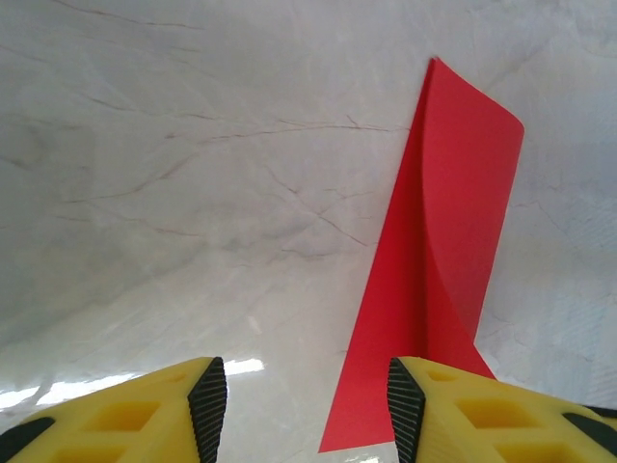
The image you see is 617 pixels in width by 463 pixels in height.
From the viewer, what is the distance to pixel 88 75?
3.97 inches

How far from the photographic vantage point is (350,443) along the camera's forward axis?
0.185 m

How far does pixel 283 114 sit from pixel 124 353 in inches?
3.77

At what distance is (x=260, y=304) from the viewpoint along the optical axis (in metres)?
0.143

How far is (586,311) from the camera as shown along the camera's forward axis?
342mm

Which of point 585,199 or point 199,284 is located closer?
point 199,284

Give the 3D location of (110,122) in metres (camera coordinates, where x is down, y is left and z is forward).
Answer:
(-0.031, 0.054, 0.105)

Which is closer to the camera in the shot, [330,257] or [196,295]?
[196,295]

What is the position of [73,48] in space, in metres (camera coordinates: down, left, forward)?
(-0.048, 0.060, 0.098)

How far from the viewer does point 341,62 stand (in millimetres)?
146

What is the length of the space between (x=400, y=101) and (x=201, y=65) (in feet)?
0.297

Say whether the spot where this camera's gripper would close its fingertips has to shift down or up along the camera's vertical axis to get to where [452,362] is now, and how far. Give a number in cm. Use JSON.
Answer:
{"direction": "down", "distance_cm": 4.3}

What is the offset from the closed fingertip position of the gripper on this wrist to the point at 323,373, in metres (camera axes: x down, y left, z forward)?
(0.027, -0.008, 0.075)

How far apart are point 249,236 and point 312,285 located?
37 mm

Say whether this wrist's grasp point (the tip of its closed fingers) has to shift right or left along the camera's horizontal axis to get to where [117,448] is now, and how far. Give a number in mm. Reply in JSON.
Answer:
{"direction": "left", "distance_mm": 29}

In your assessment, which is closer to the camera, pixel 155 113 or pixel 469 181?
pixel 155 113

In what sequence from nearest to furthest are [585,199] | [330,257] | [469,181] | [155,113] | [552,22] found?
[155,113] < [330,257] < [469,181] < [552,22] < [585,199]

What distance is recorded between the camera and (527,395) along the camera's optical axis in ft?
0.223

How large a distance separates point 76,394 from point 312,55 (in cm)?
13.6

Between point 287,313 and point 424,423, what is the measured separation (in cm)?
8.7

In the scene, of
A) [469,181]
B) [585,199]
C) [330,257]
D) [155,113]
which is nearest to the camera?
[155,113]

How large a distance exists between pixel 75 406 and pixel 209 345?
0.225 feet

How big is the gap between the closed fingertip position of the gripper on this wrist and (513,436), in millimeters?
48

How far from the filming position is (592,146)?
0.292 m

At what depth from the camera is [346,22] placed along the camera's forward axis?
0.475 feet

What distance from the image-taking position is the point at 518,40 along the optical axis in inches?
8.35

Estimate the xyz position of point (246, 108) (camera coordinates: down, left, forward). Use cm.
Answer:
(-4.2, 1.9, 12.8)
